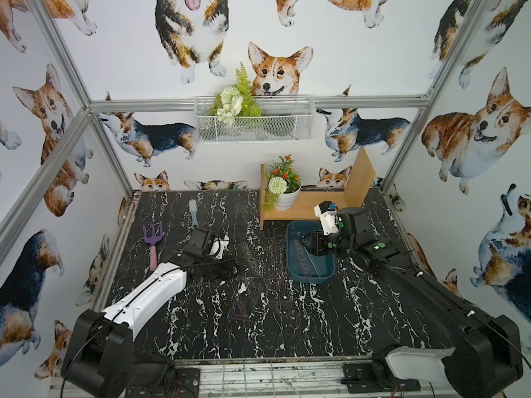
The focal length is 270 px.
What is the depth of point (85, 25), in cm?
77.2
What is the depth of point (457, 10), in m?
0.770
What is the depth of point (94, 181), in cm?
94.3
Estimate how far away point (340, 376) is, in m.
0.774
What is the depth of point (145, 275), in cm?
97.6
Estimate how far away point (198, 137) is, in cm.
94.0
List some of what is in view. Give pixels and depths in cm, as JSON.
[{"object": "purple triangle set square", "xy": [238, 312], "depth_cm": 88.5}, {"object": "potted flower white pot", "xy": [284, 185], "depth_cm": 93.4}, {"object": "teal cleaning brush", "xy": [193, 203], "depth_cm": 119.0}, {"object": "green fern white flowers", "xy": [231, 102], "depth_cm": 81.4}]
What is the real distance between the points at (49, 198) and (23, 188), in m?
0.086
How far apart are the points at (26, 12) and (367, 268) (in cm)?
105.7
